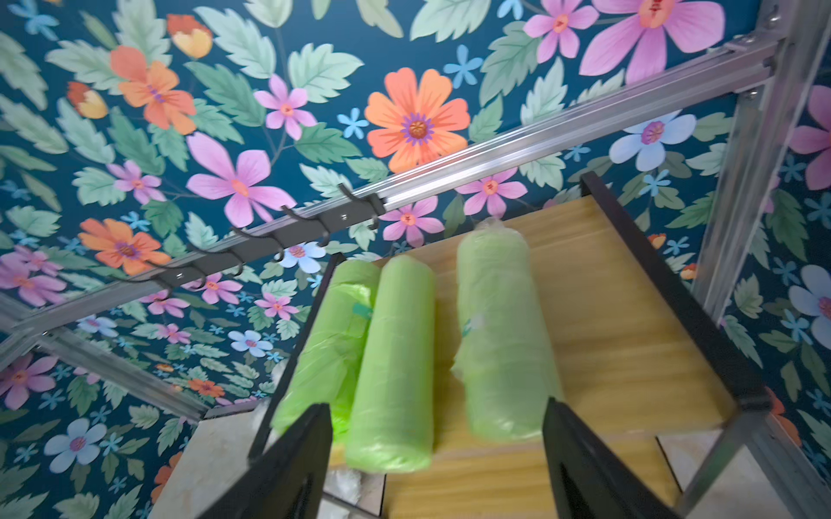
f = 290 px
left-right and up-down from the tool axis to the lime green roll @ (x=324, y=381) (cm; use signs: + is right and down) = [-7.5, 7.0]
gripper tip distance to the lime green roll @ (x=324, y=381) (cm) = 12.7
